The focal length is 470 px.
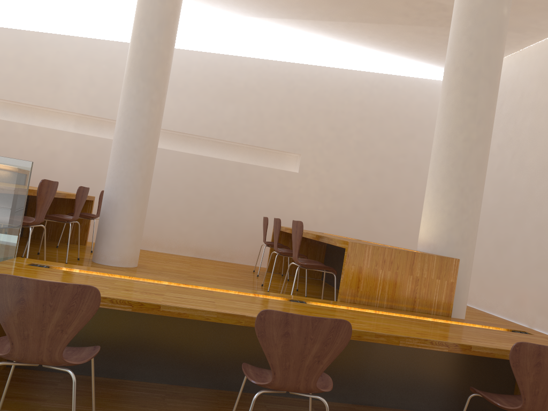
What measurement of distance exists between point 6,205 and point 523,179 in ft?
16.6

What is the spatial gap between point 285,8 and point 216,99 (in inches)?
59.7

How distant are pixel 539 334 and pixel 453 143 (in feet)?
4.80

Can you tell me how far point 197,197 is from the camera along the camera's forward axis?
6446 millimetres

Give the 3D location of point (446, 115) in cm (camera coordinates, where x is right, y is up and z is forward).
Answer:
(134, 70, 369)

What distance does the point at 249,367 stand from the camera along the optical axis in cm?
206

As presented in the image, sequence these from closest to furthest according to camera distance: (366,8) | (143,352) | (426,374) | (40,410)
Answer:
(40,410) → (143,352) → (426,374) → (366,8)

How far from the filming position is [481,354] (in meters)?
2.27

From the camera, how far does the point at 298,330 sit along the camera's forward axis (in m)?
1.84

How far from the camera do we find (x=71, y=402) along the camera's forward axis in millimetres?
2325

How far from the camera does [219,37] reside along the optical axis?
6.63 m

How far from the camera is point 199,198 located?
254 inches

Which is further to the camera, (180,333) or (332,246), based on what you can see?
(332,246)

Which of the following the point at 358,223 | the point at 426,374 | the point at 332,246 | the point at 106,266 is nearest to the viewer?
the point at 426,374

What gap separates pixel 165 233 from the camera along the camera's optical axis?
251 inches

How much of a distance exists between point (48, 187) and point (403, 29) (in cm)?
445

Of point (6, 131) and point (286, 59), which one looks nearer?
point (6, 131)

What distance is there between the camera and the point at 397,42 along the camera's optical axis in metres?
6.18

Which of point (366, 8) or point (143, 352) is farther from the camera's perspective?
point (366, 8)

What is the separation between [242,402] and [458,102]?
104 inches

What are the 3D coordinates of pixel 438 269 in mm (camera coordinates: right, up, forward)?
(1064, -417, 3067)

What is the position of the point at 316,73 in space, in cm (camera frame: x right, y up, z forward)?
(60, 186, 671)

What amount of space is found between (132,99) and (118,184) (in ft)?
2.67
